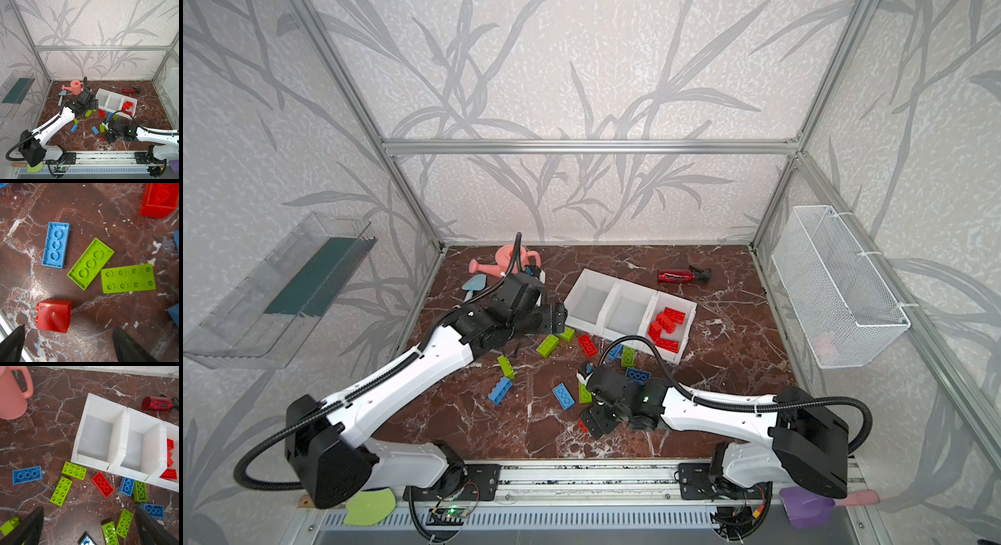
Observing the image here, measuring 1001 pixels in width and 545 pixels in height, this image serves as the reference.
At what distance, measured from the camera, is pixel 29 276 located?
0.497ft

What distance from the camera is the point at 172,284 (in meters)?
0.160

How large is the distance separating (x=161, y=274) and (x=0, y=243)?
260mm

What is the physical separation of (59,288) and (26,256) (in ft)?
0.257

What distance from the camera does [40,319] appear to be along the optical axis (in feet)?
0.388

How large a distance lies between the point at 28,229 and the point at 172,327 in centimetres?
24.9

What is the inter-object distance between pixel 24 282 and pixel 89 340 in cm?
13.2

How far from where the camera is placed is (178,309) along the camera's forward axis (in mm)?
142

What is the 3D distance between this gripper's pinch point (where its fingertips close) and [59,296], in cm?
6.7

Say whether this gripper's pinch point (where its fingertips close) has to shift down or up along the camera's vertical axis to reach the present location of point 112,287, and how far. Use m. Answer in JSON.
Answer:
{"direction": "up", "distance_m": 0.032}

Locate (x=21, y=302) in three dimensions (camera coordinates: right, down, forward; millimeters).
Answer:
(-113, 47, 148)

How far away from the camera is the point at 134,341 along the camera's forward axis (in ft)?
0.260

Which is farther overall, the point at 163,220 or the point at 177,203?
the point at 163,220

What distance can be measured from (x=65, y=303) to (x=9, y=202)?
7.88 inches

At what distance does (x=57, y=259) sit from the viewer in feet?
0.482

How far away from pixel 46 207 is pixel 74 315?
175 mm

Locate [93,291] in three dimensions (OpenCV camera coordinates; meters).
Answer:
(0.004, 0.026, 0.155)

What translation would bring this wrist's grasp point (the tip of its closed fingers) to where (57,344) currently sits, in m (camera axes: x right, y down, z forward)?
(-0.027, 0.051, 0.054)

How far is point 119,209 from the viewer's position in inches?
6.54

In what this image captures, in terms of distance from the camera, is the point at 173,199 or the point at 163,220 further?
the point at 163,220

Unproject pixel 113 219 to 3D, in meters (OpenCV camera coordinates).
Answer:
(0.034, -0.074, 0.165)

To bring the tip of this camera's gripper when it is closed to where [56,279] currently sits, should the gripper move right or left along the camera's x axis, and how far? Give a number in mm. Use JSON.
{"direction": "left", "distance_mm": 31}

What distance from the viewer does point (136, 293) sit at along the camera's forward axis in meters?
0.157

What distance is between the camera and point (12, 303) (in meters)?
0.146
